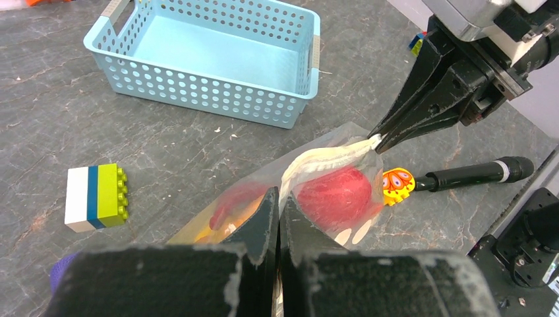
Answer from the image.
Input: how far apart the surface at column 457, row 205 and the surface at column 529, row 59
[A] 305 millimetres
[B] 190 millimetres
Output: [A]
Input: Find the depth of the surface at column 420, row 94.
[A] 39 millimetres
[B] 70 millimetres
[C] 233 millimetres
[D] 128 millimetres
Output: [C]
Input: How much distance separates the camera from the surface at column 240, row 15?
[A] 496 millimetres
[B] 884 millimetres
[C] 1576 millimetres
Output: [A]
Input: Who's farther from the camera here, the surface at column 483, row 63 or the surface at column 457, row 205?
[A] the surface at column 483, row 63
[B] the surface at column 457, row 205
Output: [B]
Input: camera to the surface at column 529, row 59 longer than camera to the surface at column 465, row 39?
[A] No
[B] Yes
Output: [B]
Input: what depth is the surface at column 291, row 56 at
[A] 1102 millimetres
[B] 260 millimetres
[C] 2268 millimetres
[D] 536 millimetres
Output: [D]
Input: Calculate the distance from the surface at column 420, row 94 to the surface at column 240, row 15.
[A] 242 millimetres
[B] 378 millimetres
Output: [B]
